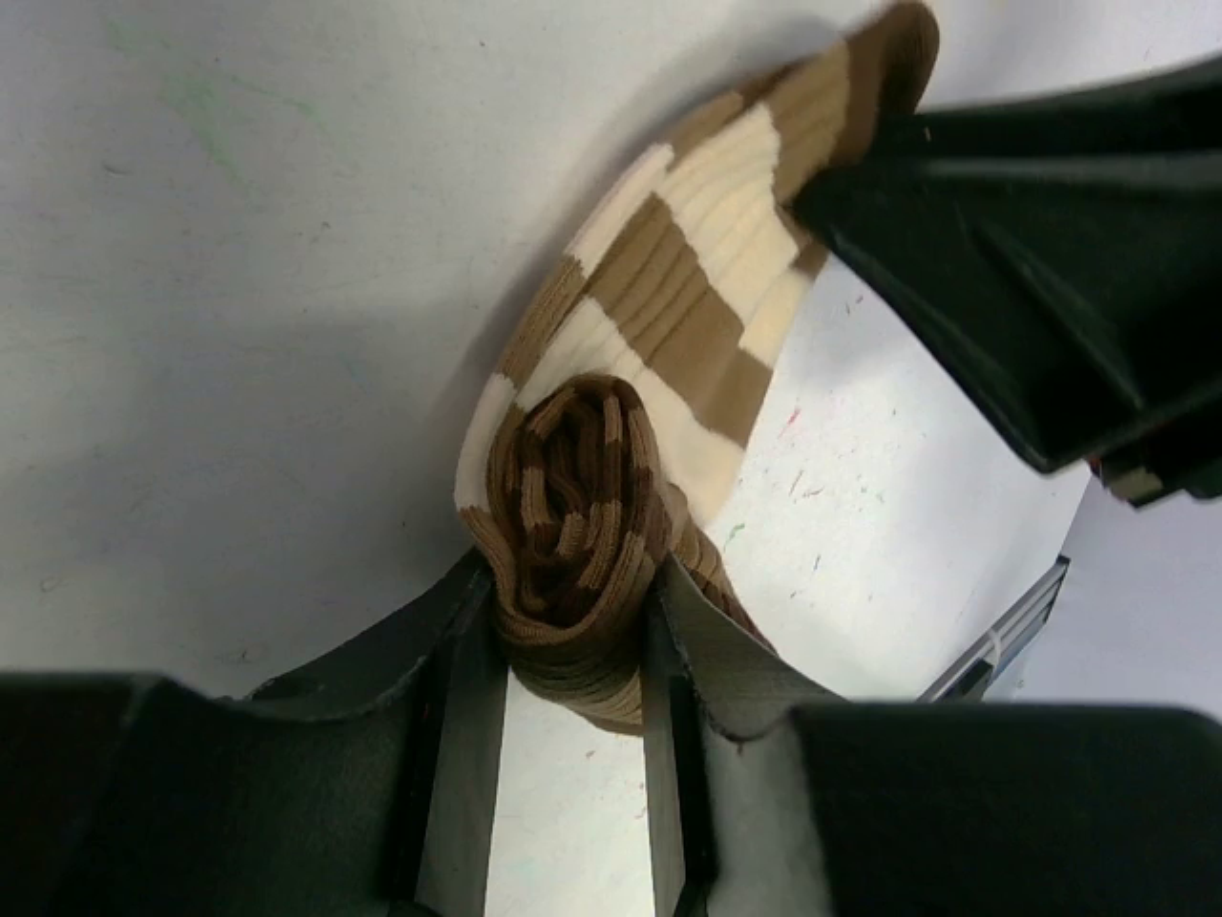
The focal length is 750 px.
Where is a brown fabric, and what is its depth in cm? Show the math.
Pixel: (608, 434)
Opposite edges: (569, 706), (746, 85)
Span in pixels = sqrt((746 - 569)^2 + (706 - 85)^2) = 646 px
Actual span: about 12.2 cm
Distance = focal length * actual span / span in pixels = 750 * 12.2 / 646 = 14.2 cm
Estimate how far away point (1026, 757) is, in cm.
3.2
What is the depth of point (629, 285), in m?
0.145
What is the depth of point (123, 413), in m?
0.100
